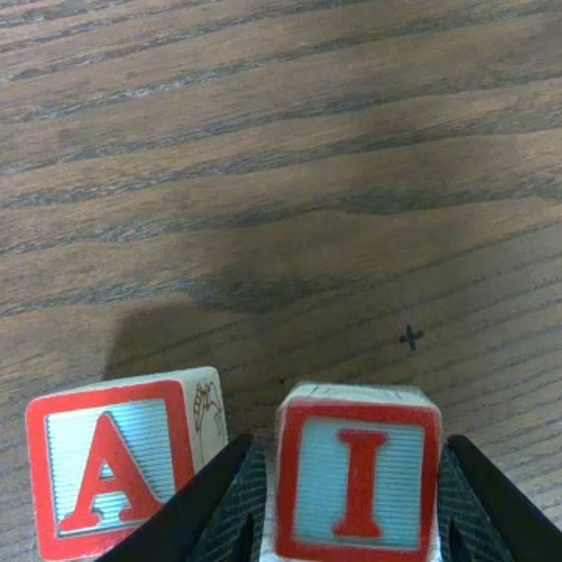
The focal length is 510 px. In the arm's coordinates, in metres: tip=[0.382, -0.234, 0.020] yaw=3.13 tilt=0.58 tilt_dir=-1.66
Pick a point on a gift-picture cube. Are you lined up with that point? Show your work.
Gift-picture cube: at (359, 431)
Spot straight below the gripper: (343, 460)
Error right in the image: about 0.002 m
Error up in the image: about 0.007 m
Image right, in the arm's axes = (cos(yaw), sin(yaw)) = (cos(3.13), sin(3.13)) = (-1.000, 0.012)
Image up, in the arm's axes = (-sin(yaw), cos(yaw)) = (-0.012, -1.000)
Move = error right * image right + error up * image up = 0.002 * (-1.000, 0.012) + 0.007 * (-0.012, -1.000) = (-0.002, -0.007) m
New position = tip + move = (0.382, -0.234) + (-0.002, -0.007) = (0.380, -0.241) m
Distance to move = sqrt((-0.002)^2 + (-0.007)^2) = 0.007 m
Lined up (within 0.02 m)? 0.007 < 0.02, so yes
